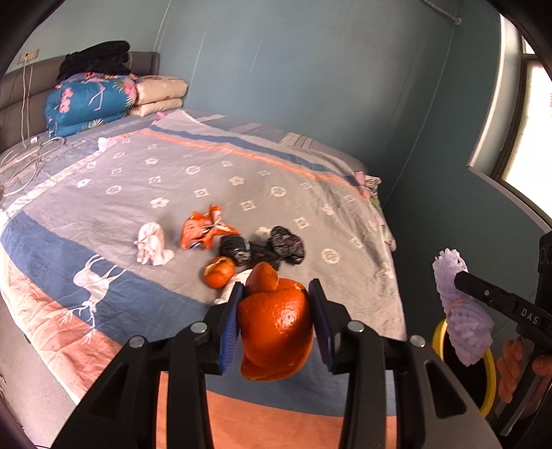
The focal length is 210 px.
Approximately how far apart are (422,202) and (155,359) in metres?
1.418

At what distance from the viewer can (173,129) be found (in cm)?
83.6

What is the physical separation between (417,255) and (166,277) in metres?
1.149

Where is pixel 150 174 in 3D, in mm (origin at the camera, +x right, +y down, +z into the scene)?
(-381, -182, 544)

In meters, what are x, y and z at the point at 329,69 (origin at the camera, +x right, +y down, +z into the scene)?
(0.413, -1.279, 1.239)

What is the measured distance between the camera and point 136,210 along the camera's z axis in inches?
16.74

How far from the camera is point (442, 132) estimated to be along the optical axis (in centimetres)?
94.7

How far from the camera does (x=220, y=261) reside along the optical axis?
0.360m

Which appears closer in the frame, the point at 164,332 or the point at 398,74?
the point at 164,332

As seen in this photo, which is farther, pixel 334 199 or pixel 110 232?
pixel 334 199

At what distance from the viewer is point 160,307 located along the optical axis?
27.6 cm

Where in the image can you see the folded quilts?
[93,100]

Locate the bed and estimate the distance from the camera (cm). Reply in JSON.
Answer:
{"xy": [213, 179], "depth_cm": 60.5}

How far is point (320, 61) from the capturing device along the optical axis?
1.216m

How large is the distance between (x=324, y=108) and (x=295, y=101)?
0.788 ft

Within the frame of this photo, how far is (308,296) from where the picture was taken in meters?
0.110

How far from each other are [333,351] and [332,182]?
0.756m

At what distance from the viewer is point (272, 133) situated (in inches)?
55.12

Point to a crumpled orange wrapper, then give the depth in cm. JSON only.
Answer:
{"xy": [203, 231], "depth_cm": 39.1}

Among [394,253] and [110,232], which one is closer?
[110,232]
